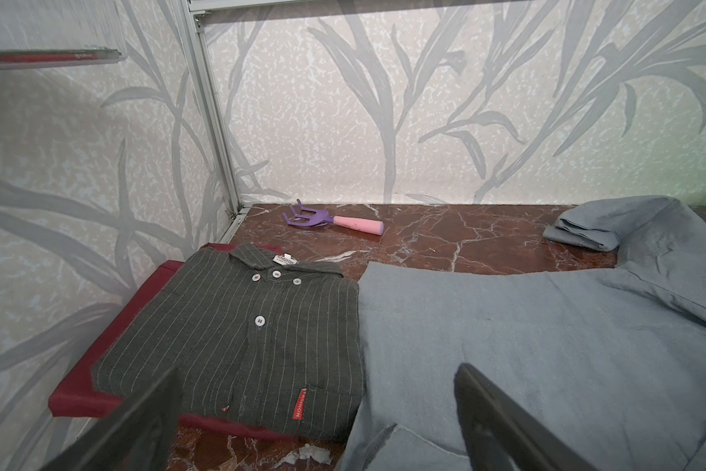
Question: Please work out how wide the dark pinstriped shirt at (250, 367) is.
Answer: Around 9.5 inches

